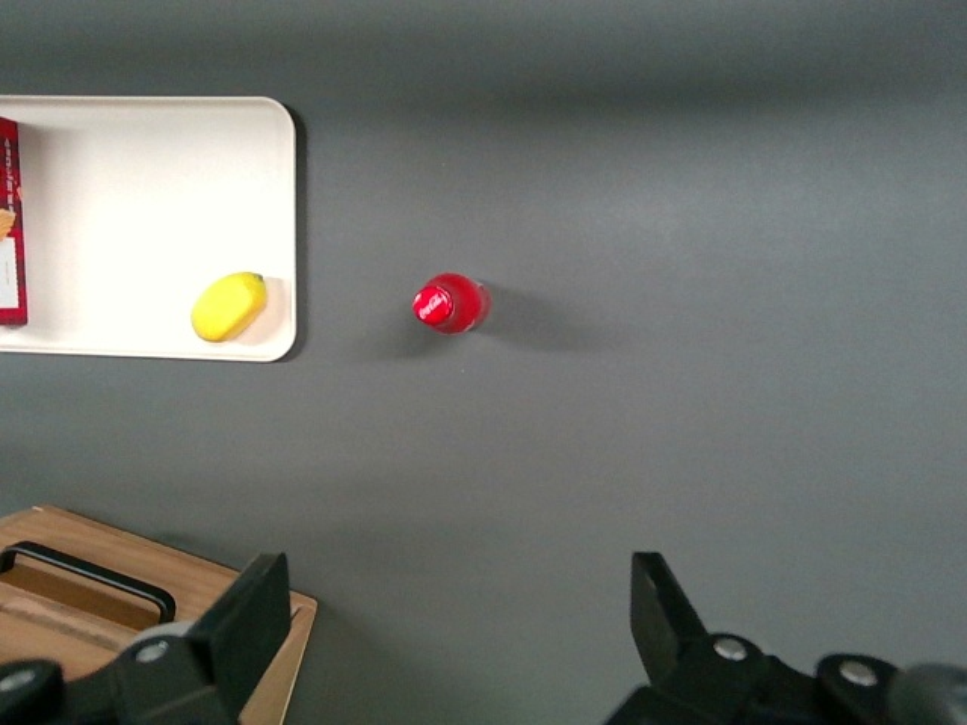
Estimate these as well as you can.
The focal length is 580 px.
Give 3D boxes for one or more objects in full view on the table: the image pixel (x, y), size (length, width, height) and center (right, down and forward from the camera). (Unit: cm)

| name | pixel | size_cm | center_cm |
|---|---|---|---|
| red bottle | [452, 302] | [4.7, 4.6, 15.5] | [-2.0, -5.3, 51.6] |

